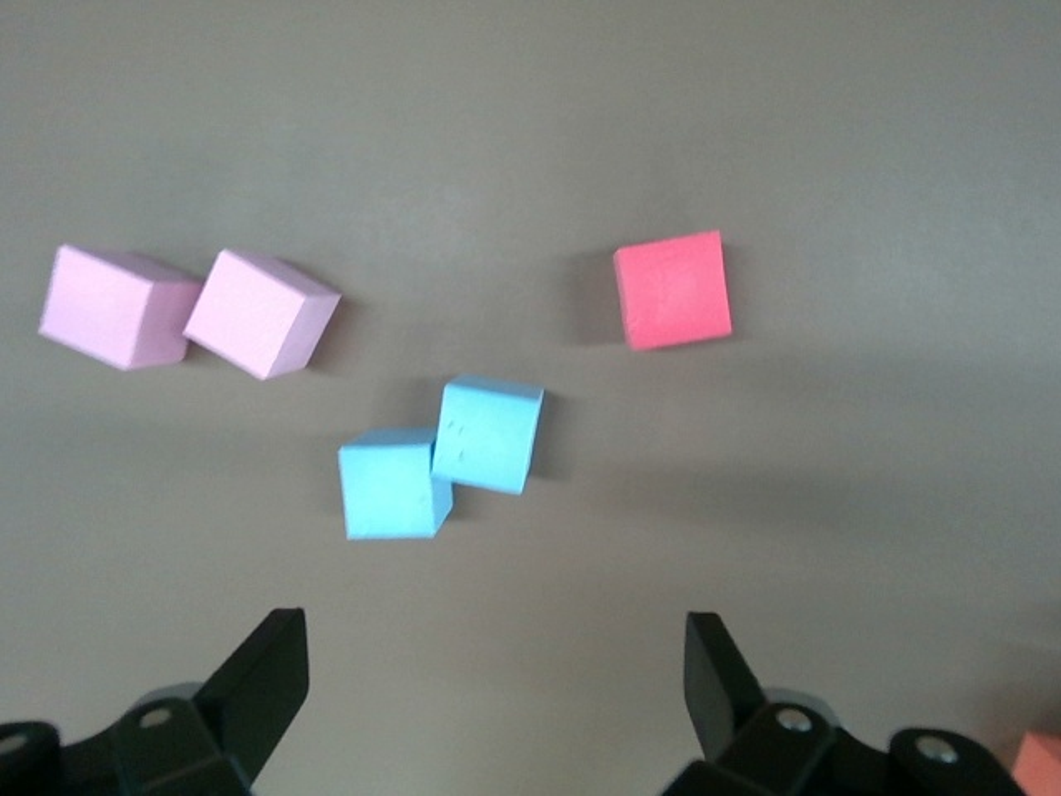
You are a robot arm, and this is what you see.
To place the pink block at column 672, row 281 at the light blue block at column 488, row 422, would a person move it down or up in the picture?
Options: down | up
down
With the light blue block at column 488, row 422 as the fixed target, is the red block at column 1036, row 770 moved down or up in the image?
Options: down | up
up
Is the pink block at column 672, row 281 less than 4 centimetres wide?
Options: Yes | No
No
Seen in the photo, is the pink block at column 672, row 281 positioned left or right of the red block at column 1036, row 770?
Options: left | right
left
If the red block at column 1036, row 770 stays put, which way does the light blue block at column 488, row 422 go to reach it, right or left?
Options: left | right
right
